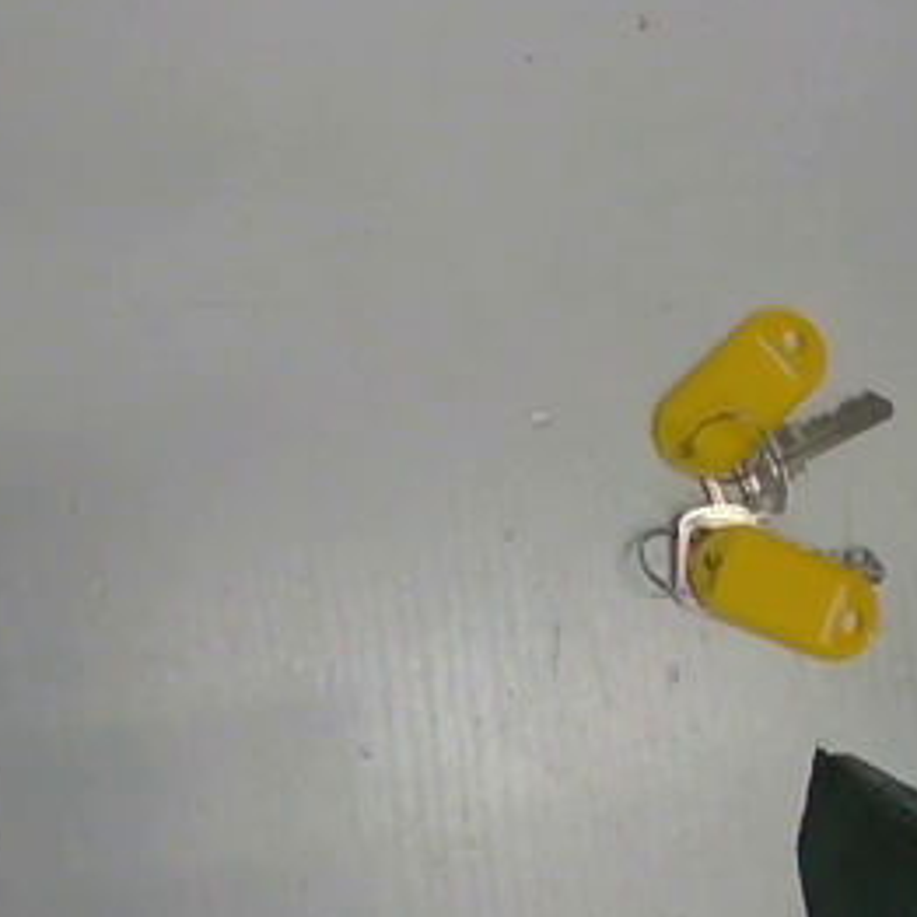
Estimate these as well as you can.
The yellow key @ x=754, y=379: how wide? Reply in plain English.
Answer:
2.2 centimeters wide.
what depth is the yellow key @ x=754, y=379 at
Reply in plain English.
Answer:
The camera is 31.6 centimeters from the yellow key @ x=754, y=379.
